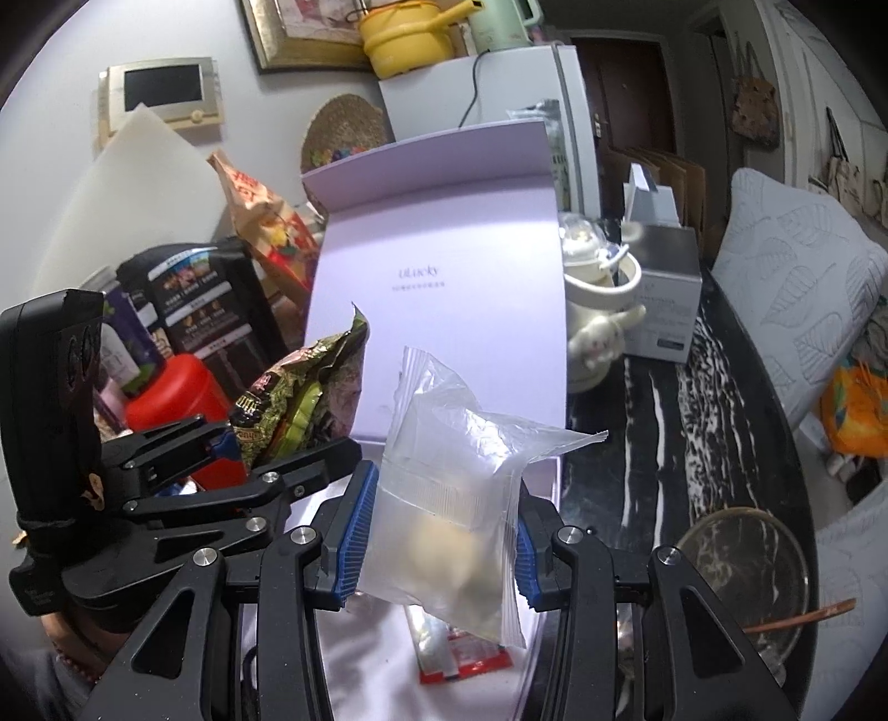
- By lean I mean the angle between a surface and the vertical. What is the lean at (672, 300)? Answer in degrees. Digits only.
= 0
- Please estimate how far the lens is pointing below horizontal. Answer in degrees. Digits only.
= 38
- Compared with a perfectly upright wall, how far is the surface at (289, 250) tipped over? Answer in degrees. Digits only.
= 7
